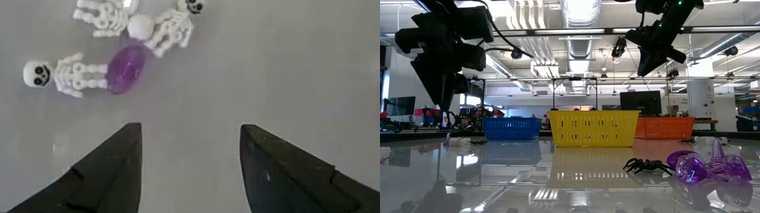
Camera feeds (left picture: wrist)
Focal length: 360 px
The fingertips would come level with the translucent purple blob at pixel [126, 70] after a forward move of 62 millimeters.
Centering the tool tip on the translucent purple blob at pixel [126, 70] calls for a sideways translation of 26 millimeters left.
